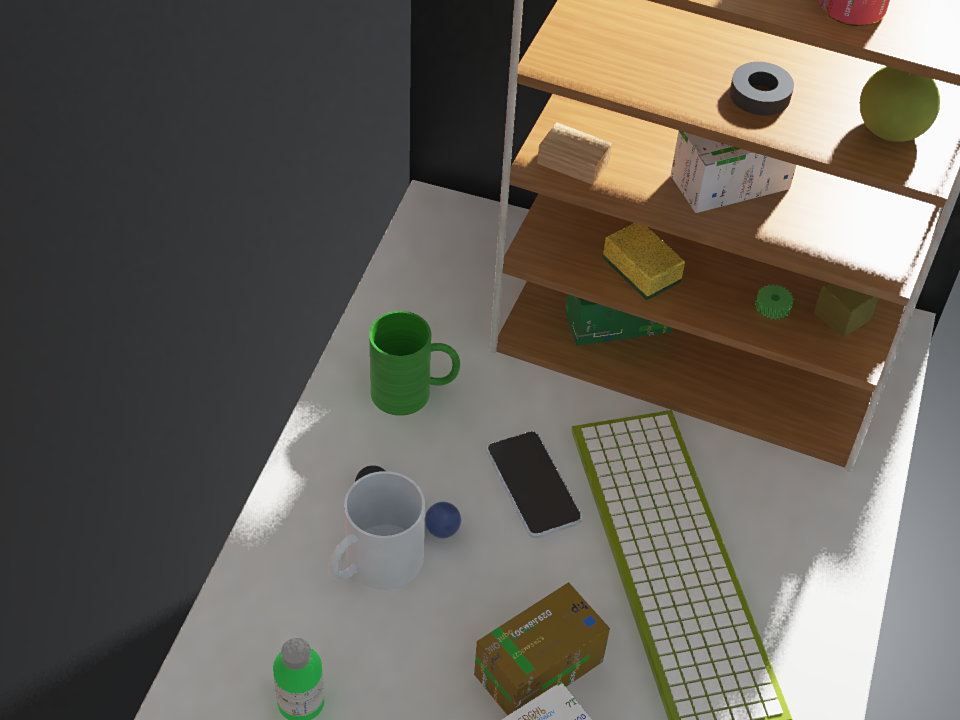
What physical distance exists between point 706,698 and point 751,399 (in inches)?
16.97

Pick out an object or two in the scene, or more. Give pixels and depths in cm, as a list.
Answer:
- gear (774, 301): 182.7 cm
- box (541, 649): 163.0 cm

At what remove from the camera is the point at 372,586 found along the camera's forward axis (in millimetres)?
1754

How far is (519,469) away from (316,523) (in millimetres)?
253

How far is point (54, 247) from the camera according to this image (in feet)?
10.330

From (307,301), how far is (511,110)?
1.465 metres

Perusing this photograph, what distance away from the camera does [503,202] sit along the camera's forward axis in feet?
5.847

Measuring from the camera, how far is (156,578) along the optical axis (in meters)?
2.657

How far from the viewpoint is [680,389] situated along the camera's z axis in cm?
194.7

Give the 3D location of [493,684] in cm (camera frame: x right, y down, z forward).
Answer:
(1.5, 34.9, 165.3)

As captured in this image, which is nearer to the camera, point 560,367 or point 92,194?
point 560,367

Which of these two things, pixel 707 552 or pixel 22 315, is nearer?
pixel 707 552

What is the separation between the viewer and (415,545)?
5.633 ft

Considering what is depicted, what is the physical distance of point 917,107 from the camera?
1.539 metres

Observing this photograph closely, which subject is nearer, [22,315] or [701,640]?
[701,640]

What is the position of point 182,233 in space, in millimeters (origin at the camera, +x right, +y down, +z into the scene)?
(-617, -262, 3189)

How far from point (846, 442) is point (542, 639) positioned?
50.9 centimetres

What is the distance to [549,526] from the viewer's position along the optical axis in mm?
1811
